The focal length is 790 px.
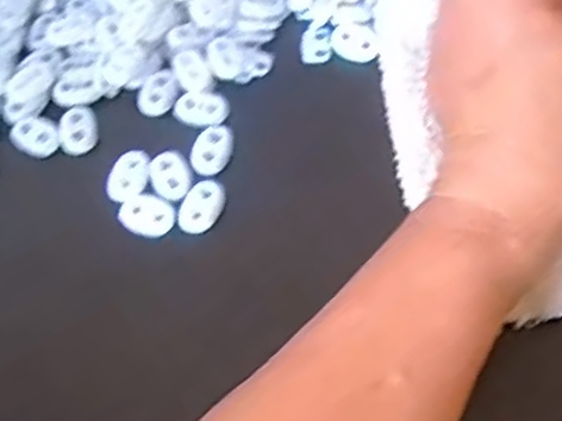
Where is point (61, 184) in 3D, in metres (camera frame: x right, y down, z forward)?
(-0.093, -0.011, 0.335)

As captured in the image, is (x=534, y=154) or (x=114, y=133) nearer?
(x=534, y=154)

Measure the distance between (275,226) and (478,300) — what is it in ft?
0.329

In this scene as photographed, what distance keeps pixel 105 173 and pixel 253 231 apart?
7.0cm

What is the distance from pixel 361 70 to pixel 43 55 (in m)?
0.146

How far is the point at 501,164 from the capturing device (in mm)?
245

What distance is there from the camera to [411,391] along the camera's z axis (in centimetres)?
22.9

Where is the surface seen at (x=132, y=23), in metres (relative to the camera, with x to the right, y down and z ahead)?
(-0.068, -0.086, 0.362)

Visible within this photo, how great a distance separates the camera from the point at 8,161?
0.343 meters

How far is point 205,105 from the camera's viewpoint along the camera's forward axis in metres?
0.347

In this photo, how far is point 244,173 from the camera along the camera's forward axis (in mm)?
326

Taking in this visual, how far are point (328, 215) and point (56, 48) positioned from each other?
155 millimetres

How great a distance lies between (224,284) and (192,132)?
0.235 feet

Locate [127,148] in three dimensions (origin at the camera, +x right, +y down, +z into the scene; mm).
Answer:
(-66, -27, 340)

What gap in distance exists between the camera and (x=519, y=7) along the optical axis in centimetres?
24.4

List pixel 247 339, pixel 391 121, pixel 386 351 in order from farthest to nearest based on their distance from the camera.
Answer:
pixel 391 121, pixel 247 339, pixel 386 351

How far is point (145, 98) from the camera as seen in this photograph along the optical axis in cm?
35.2

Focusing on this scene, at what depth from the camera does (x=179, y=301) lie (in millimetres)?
311

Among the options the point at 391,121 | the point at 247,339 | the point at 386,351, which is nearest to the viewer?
the point at 386,351

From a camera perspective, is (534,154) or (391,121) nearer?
(534,154)

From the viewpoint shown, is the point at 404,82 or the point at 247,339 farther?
the point at 404,82

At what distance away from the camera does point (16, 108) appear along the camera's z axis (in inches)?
13.82
